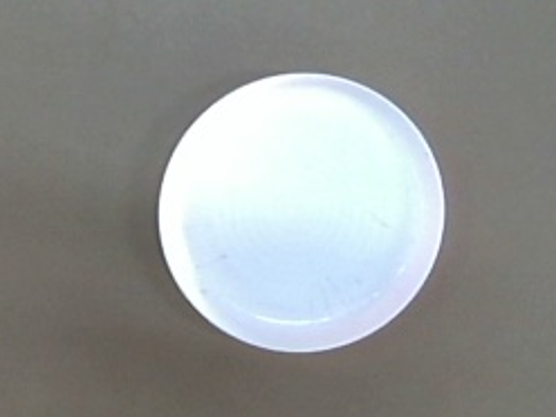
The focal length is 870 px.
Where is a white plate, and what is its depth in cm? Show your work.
Location: (301, 193)
Endpoints: (160, 212), (442, 212)
Size in pixels = 442 - 160 = 282 px
Actual size ≈ 18.2 cm
Distance from the camera = focal length * actual size / size in pixels = 870 * 18.2 / 282 = 56.1 cm
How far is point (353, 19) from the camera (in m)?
0.56
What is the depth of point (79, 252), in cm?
59.4
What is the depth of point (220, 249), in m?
0.58
